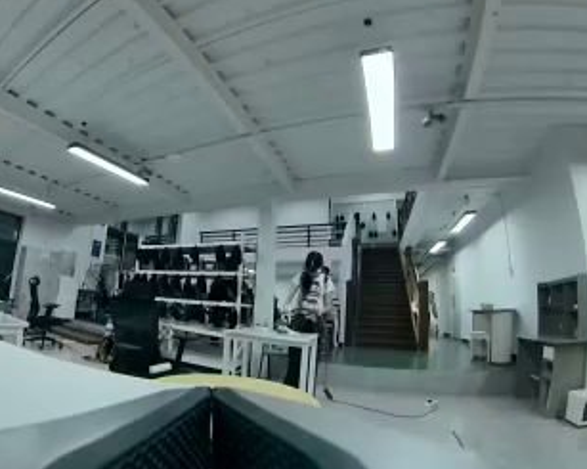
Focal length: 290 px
What's the depth of point 100,121 in this frame? Roughly is fine.
=> 2.6m
Where along the depth axis is point 60,8, counting from the camera? Roughly is fine.
=> 1.3m
Which is nearer to us in this shot, point 268,106 or point 218,142?
=> point 268,106
Is point 389,163 further away from the camera than point 224,131? Yes or no?
=> yes
Between point 224,131 and point 268,106, how far is it? Roughly is fine.
=> 0.6m
